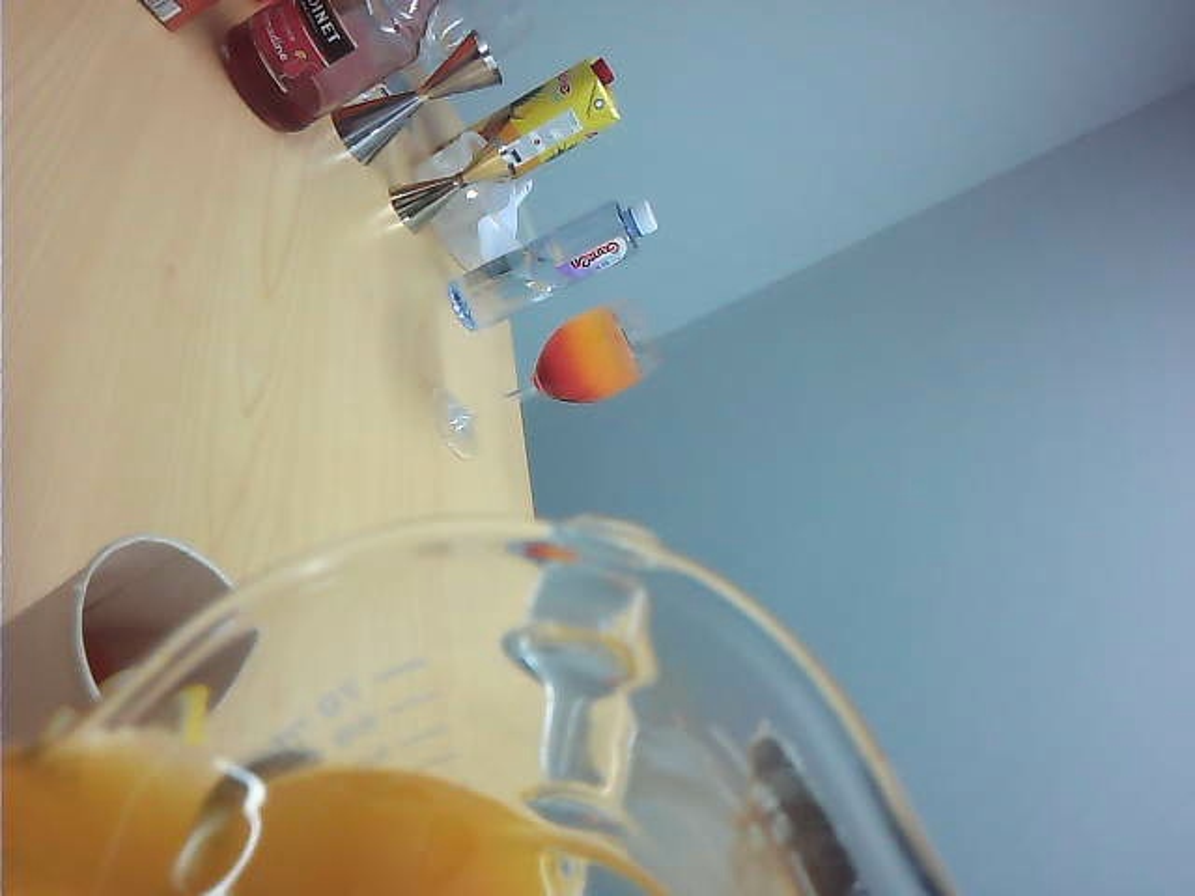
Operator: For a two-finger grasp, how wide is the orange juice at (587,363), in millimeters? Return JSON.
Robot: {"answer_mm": 91}
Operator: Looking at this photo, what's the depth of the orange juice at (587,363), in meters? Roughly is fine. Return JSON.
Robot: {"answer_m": 0.74}
